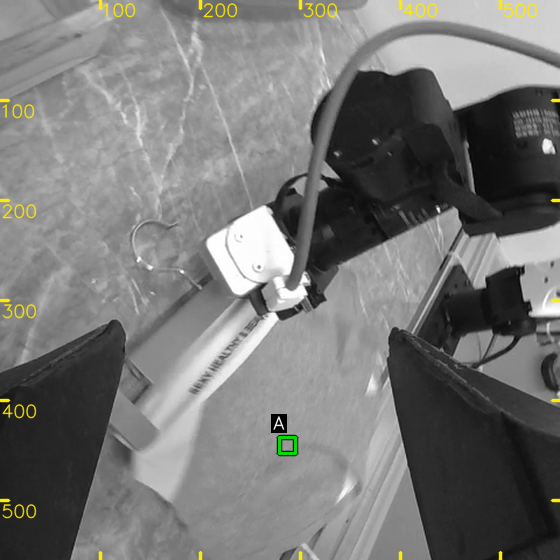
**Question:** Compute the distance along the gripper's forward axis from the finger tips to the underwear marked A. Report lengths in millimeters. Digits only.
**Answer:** 78

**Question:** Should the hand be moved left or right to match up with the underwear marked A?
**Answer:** right

